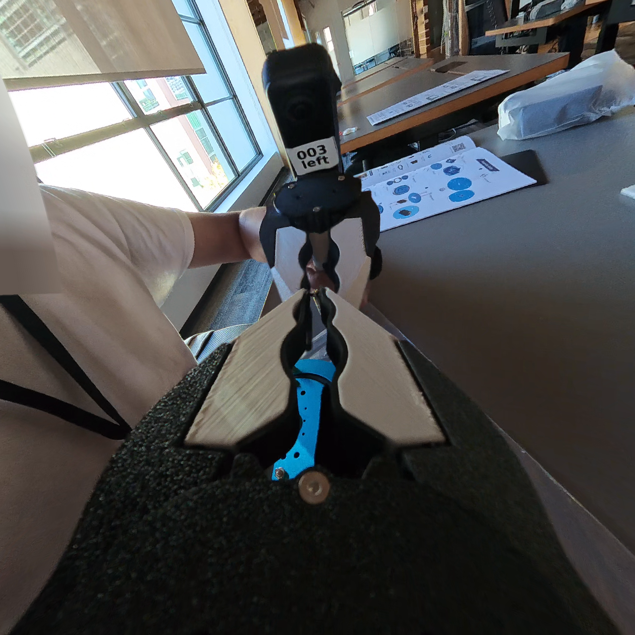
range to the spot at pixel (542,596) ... 0.039 m
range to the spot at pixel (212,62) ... 3.622 m
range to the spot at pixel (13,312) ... 0.237 m
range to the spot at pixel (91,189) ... 1.774 m
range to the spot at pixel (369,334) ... 0.099 m
